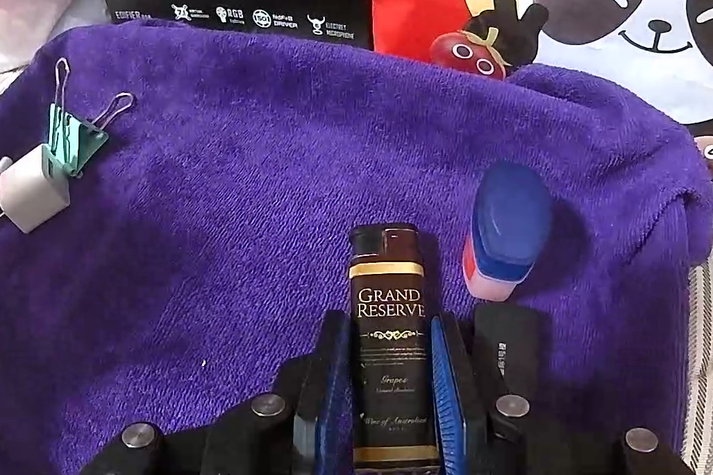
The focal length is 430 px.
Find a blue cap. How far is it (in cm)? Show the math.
Location: (509, 223)
Edge pixels: (473, 216), (550, 226)
Apparent size = sqrt((550 - 473)**2 + (226 - 216)**2) = 78 px
True size ~ 2.1 cm
Depth = focal length * true size / apparent size = 430 * 2.1 / 78 = 11.6 cm
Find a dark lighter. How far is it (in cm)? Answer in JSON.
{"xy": [391, 348], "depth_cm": 11.5}
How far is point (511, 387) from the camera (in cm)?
10.7
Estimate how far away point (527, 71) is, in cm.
14.8
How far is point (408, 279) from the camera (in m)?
0.127
